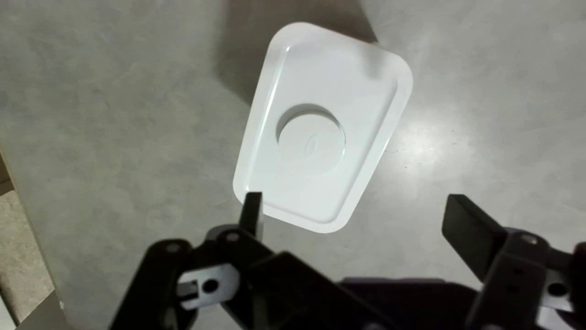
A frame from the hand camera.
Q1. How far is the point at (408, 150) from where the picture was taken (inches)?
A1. Approximately 16.6 in.

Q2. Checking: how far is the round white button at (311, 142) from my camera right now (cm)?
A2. Approximately 25.6 cm.

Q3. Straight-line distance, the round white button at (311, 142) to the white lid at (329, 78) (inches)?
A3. Approximately 1.9 in.

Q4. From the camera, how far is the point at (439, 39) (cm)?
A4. Approximately 36.2 cm.

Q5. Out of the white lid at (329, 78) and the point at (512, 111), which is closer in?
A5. The white lid at (329, 78).

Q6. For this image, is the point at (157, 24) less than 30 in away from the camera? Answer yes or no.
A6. Yes.

